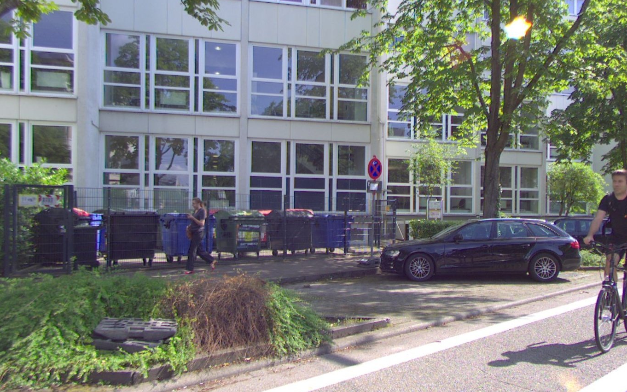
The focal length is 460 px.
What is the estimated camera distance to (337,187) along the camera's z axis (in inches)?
748

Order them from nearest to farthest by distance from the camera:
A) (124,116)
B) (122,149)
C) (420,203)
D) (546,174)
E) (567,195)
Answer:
(124,116), (122,149), (420,203), (567,195), (546,174)

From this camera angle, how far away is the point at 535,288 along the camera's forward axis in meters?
9.08

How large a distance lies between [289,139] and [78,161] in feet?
25.3

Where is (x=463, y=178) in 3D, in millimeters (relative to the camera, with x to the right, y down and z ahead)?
(8555, -978, 26053)

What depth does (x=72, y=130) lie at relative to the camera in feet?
50.0

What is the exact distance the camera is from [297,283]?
10.4 m

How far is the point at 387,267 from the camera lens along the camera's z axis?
35.9 feet

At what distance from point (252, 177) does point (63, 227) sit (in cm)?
894

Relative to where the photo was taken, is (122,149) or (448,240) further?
(122,149)

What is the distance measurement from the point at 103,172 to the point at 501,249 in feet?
46.2

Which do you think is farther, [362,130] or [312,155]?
[312,155]

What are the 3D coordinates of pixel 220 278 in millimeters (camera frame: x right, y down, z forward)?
(-2060, 1766, 10048)

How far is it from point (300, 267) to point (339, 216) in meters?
3.50

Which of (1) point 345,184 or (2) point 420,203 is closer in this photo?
(1) point 345,184

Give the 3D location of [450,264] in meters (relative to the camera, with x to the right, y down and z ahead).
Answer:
(3.14, 1.51, 10.42)

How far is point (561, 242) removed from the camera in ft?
34.2

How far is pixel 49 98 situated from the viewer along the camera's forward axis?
15.1 m

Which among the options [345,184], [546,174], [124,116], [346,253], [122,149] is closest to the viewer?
[346,253]

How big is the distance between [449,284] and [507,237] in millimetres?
1913

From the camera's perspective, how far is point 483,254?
10338 millimetres

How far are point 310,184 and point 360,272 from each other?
23.9 feet

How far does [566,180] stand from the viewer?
29.0 meters
